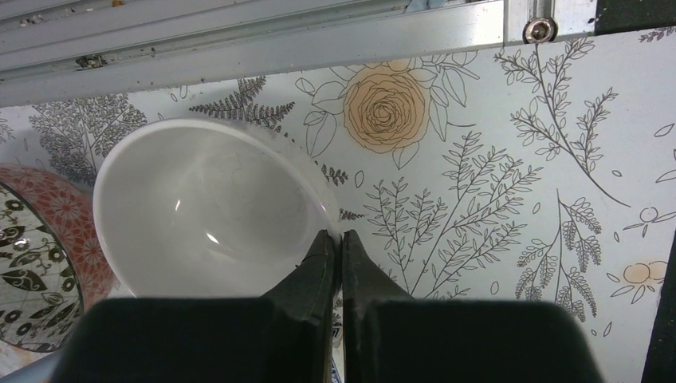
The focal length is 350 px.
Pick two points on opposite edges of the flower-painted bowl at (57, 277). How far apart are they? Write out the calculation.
Real size ≈ 10.1 cm
Opposite edges: (57, 175), (57, 349)
Size in pixels = 349 − 175 = 174 px
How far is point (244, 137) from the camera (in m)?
0.122
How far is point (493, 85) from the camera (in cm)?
14.7
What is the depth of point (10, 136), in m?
0.229
